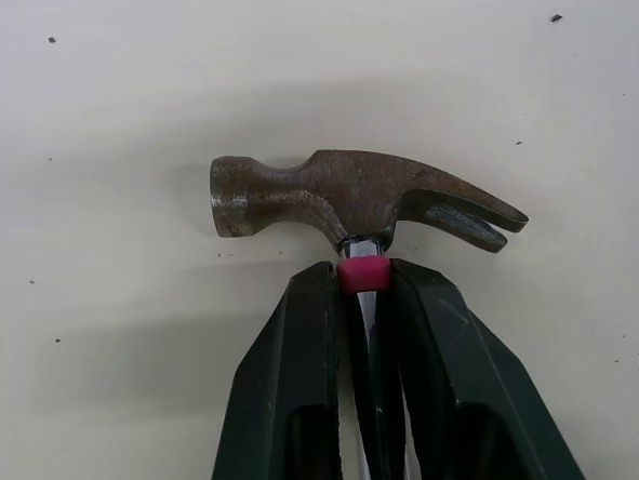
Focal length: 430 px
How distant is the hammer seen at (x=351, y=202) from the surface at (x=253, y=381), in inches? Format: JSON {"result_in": 1.8}
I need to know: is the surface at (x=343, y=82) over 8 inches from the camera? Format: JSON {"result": false}
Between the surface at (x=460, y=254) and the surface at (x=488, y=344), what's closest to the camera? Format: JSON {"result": "surface at (x=488, y=344)"}
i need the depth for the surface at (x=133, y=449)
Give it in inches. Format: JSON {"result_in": 3.6}
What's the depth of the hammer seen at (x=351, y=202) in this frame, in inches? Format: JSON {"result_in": 3.8}
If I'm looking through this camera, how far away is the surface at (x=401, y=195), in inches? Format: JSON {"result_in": 3.9}
